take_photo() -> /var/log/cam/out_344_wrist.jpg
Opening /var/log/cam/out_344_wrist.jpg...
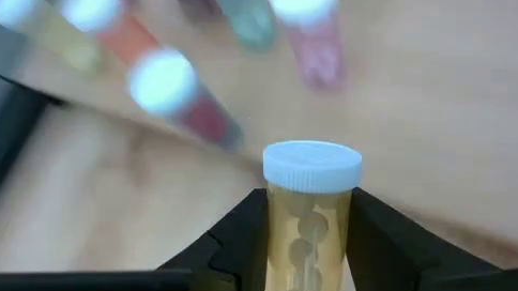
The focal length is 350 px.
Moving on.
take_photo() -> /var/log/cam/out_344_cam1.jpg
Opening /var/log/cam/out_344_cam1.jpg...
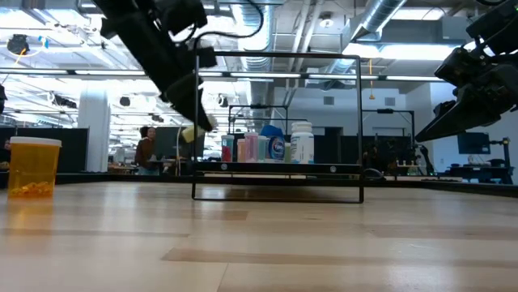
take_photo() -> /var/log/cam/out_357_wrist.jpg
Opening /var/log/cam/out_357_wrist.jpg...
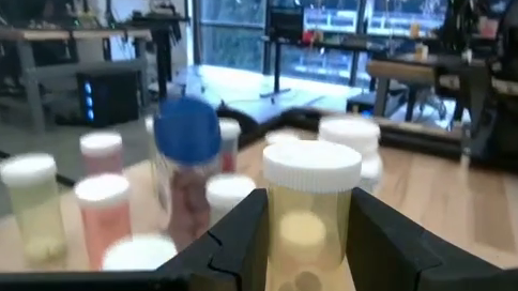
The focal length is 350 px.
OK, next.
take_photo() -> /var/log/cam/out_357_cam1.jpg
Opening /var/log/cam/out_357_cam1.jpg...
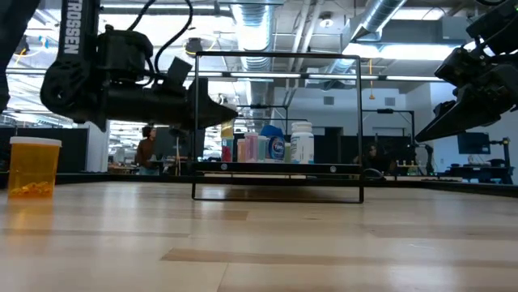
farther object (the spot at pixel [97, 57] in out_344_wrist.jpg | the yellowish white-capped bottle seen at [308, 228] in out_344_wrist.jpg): The spot at pixel [97, 57] in out_344_wrist.jpg.
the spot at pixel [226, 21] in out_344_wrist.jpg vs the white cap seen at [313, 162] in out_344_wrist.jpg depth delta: 5.1 inches.
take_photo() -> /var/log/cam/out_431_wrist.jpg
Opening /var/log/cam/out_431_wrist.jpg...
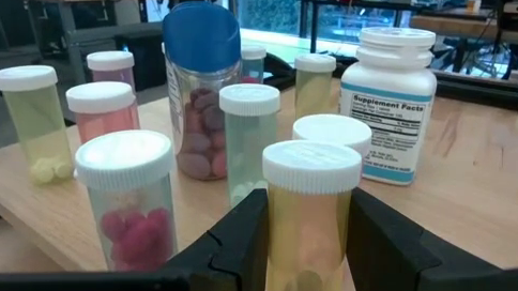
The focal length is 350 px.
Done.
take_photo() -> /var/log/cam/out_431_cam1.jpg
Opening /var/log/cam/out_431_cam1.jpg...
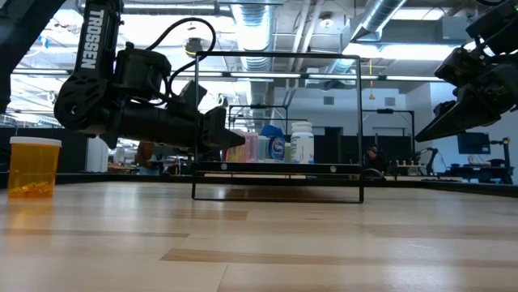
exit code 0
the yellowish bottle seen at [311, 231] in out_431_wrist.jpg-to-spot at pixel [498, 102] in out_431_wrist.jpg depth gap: 14.6 inches.
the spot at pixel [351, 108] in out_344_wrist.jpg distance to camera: 6.9 inches.
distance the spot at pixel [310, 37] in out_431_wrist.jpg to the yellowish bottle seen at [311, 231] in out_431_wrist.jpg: 159.5 inches.
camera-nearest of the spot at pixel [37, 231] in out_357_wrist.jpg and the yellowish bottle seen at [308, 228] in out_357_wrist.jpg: The yellowish bottle seen at [308, 228] in out_357_wrist.jpg.
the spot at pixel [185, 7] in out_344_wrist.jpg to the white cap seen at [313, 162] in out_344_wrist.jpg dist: 6.6 inches.
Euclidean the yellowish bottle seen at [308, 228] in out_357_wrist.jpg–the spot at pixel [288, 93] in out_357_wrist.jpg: 147.9 inches.
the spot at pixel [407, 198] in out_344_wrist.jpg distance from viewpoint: 6.1 inches.
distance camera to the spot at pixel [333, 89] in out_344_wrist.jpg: 7.2 inches.
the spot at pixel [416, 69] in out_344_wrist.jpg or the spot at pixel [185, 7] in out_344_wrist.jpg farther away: The spot at pixel [185, 7] in out_344_wrist.jpg.
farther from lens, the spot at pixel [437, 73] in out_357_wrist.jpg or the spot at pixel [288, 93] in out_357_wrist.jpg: The spot at pixel [288, 93] in out_357_wrist.jpg.
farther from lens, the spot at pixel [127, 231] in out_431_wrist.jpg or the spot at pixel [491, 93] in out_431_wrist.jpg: The spot at pixel [491, 93] in out_431_wrist.jpg.
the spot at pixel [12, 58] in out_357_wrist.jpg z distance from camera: 111.1 inches.
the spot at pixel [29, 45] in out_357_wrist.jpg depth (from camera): 104.5 inches.
